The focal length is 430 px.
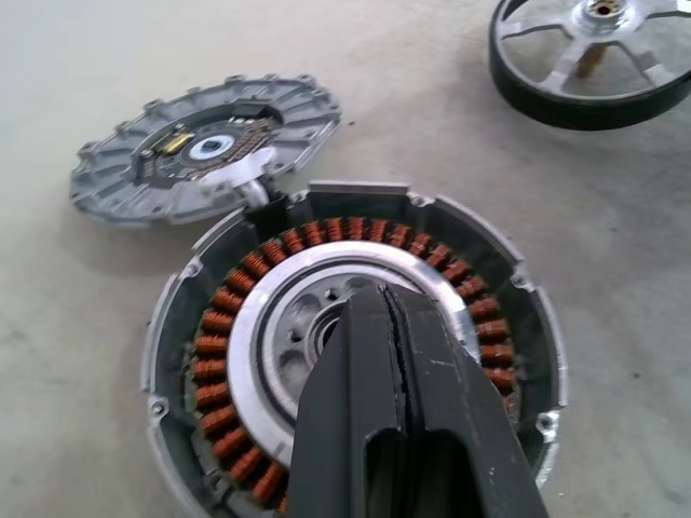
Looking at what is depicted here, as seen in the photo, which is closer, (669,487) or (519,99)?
(669,487)

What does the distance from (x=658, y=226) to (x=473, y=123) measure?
7.8cm

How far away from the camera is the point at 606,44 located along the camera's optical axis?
0.510 ft

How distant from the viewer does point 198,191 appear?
123 mm

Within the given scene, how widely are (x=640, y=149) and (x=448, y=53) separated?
0.303 feet

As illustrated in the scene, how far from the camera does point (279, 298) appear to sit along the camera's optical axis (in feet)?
0.369

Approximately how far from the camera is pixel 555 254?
14.6 centimetres

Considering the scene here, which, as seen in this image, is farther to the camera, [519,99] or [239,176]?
[519,99]

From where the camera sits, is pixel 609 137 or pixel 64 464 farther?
pixel 609 137

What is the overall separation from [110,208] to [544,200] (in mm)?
150

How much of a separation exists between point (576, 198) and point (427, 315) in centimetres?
11.4

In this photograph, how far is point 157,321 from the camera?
0.109 meters

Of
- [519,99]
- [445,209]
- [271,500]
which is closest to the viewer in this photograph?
[271,500]

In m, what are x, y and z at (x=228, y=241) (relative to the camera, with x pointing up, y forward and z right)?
(0.005, 0.119, -0.033)

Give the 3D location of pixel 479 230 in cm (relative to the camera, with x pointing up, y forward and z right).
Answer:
(0.8, 11.3, 3.5)

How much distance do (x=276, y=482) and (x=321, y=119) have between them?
10.6cm

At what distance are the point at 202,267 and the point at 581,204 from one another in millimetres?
134

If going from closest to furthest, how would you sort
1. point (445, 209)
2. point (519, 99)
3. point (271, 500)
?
point (271, 500), point (445, 209), point (519, 99)

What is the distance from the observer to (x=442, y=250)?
117 millimetres

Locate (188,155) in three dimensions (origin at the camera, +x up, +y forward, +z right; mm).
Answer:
(36, 146, -55)

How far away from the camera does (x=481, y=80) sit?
0.188 metres

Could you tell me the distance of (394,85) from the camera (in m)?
0.189

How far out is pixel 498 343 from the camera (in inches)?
4.21
